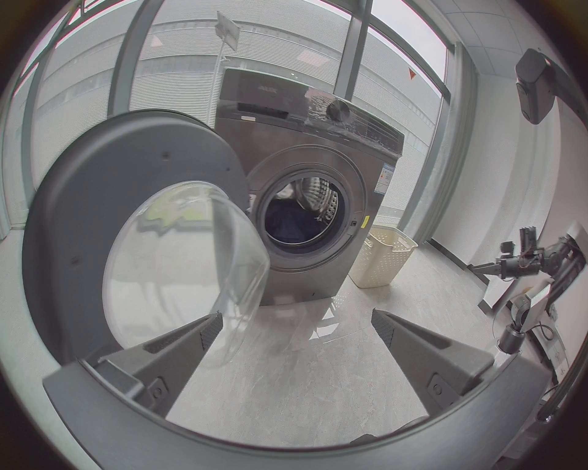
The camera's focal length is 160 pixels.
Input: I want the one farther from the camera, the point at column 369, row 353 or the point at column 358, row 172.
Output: point at column 369, row 353
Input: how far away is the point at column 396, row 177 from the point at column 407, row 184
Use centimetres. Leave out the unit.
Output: 28.5
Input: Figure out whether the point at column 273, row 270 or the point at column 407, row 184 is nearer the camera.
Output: point at column 273, row 270
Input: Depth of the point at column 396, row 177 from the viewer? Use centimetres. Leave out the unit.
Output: 146.4
